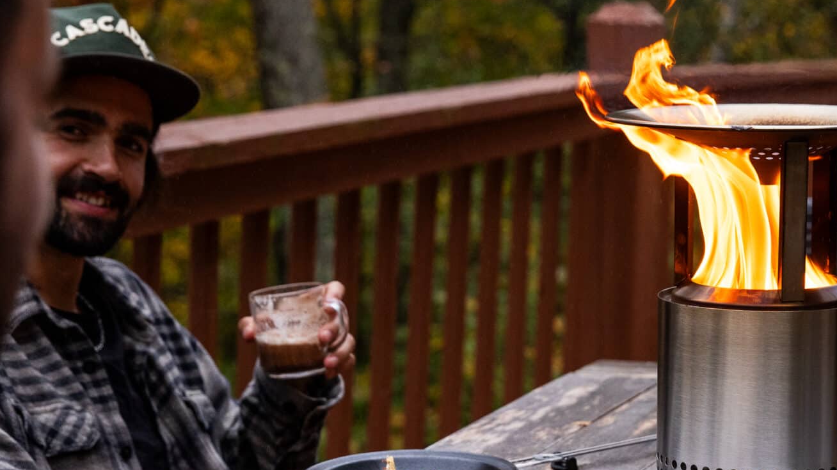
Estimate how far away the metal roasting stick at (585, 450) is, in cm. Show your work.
Opposite edges: (514, 464), (656, 439)
Actual span ≈ 21.0 cm
Apparent span = √((656 - 514)² + (464 - 439)²) = 144 px
Focal length ≈ 1760 px
Distance = focal length × actual span / apparent span = 1760 × 21.0 / 144 = 256.7 cm
